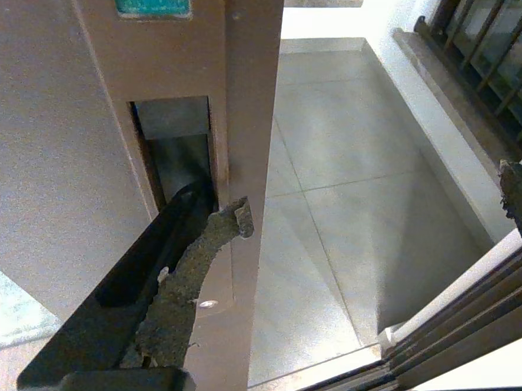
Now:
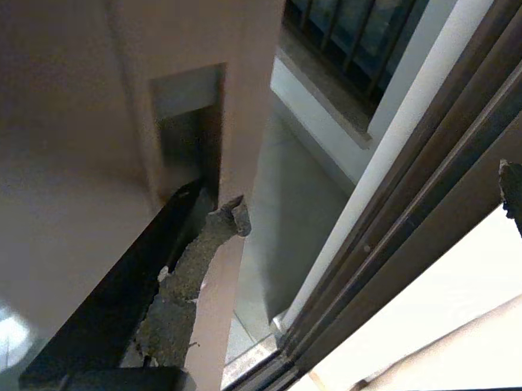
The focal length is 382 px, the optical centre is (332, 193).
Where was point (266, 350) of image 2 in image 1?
[372, 356]
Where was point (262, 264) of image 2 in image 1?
[380, 277]
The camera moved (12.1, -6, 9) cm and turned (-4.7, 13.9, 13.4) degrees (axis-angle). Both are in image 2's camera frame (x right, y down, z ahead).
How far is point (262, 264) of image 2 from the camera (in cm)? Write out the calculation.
In image 1: (380, 277)
Lens distortion: small
With the camera's turn undone = (380, 277) rotated by (4.7, -13.9, -13.4) degrees = (302, 242)
Shift in x = 302 - 262 = 40 px
Pixels from centre = 302 - 332 = -30 px
Depth = (focal length * move right - pixels from centre * move ahead) / shift = (382 * 12.1 - (-30) * 9) / 40 = (4622.2 - (-270)) / 40 = 4892.2 / 40 = 122.3 cm
